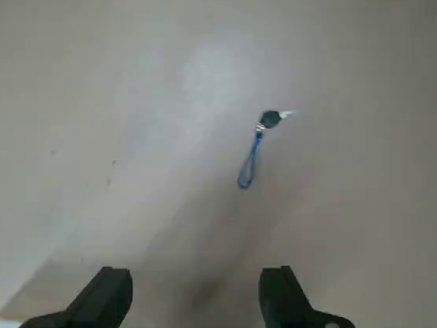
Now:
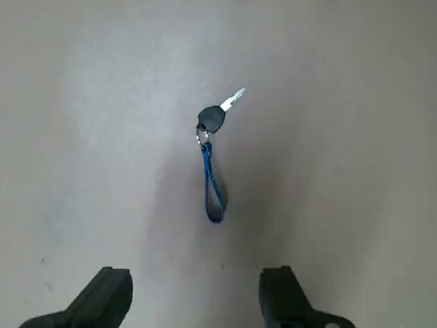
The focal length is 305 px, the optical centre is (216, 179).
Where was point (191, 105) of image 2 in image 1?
[261, 104]
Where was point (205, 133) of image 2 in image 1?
[262, 126]
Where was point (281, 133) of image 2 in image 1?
[309, 148]
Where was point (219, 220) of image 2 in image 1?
[244, 188]
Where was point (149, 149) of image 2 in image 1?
[221, 120]
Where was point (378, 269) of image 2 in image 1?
[333, 270]
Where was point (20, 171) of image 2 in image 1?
[131, 96]
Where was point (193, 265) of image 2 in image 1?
[212, 211]
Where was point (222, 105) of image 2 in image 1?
[279, 113]
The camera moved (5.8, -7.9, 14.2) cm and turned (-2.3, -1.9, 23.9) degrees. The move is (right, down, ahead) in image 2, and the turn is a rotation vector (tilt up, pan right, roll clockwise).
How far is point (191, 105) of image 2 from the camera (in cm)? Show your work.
In image 1: (261, 104)
Lens distortion: small
With the camera's turn undone = (261, 104) rotated by (2.3, 1.9, -23.9) degrees = (234, 77)
Parallax in x = 234 - 191 = 43 px
Pixels from centre = 234 - 216 = 18 px
Depth = (focal length * move right - pixels from centre * move ahead) / parallax = (305 * 5.8 - 18 * 14.2) / 43 = (1769 - 255.6) / 43 = 1513.4 / 43 = 35.2 cm
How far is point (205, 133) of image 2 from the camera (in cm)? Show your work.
In image 1: (262, 126)
Lens distortion: small
With the camera's turn undone = (262, 126) rotated by (2.3, 1.9, -23.9) degrees = (244, 97)
Parallax in x = 244 - 205 = 39 px
Pixels from centre = 244 - 216 = 28 px
Depth = (focal length * move right - pixels from centre * move ahead) / parallax = (305 * 5.8 - 28 * 14.2) / 39 = (1769 - 397.6) / 39 = 1371.4 / 39 = 35.2 cm
